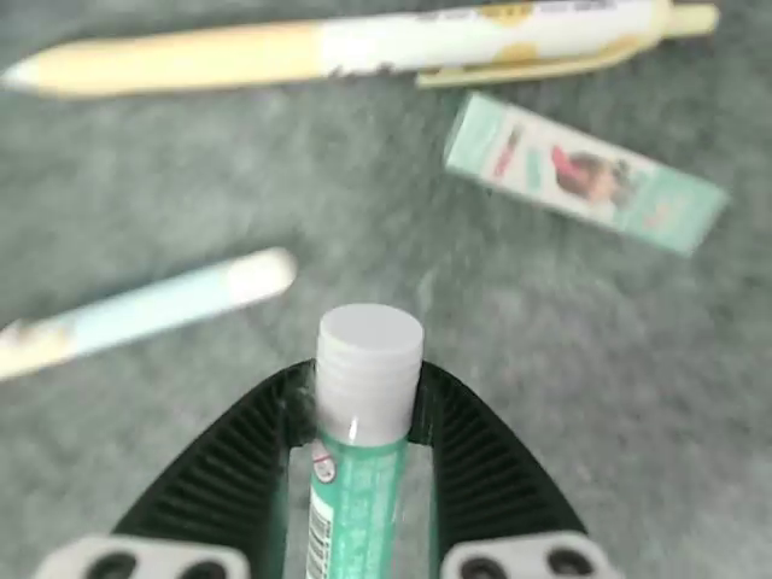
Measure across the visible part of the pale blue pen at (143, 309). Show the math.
Actual size ≈ 1.2 cm
Endpoints: (137, 288), (151, 333)
Size in the image = sqrt((151 - 137)^2 + (333 - 288)^2) = 47 px
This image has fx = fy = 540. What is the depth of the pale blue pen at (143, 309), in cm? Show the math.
Depth = focal length * actual size / size in the image = 540 * 1.2 / 47 = 13.8 cm
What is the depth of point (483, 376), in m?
0.16
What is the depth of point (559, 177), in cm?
11.7
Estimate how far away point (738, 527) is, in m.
0.19
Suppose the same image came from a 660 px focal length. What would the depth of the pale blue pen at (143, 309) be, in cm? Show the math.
Depth = focal length * actual size / size in the image = 660 * 1.2 / 47 = 16.9 cm
